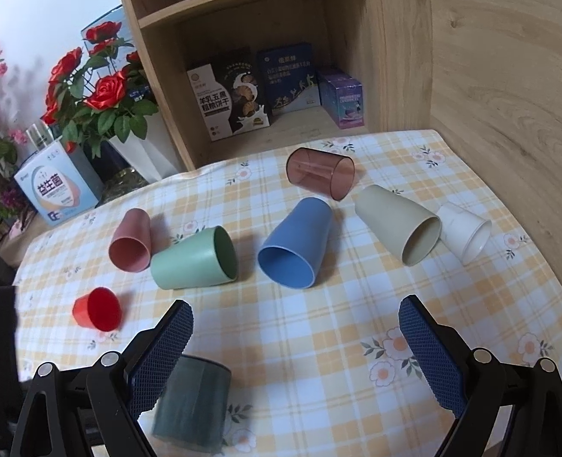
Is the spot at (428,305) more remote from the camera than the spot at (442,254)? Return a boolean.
false

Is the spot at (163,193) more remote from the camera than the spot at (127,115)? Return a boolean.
true

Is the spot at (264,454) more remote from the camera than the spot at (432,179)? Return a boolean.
false

